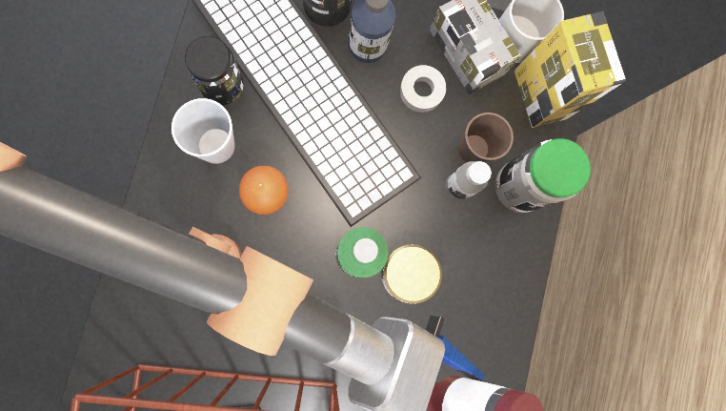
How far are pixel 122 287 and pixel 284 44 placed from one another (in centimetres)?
43.4

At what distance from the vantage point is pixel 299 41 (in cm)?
82.5

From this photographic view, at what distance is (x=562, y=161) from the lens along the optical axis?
2.274 feet

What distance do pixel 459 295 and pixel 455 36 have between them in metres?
0.380

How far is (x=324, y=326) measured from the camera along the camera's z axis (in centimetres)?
39.2

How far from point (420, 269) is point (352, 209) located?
0.433 feet

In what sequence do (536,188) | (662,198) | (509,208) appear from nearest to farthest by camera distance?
1. (536,188)
2. (509,208)
3. (662,198)

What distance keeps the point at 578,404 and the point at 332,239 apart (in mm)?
590

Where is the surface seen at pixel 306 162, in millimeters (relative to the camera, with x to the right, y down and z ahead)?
(-85, -64, 806)

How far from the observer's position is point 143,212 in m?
0.790

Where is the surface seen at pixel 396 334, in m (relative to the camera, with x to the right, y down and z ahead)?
(0.028, 0.106, 0.444)

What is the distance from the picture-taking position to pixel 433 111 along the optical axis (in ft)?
2.770

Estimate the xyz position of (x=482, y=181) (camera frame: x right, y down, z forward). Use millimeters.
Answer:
(160, -32, 725)

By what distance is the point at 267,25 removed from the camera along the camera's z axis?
0.825 meters

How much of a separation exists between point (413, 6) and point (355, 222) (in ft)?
1.185

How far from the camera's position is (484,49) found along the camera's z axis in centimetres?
78.4

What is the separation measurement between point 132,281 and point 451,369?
1.847 feet

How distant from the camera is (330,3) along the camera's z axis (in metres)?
0.779

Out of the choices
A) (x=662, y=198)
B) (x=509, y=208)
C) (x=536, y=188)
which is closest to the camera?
(x=536, y=188)

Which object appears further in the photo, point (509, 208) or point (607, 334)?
point (607, 334)

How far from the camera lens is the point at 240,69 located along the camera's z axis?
820 millimetres
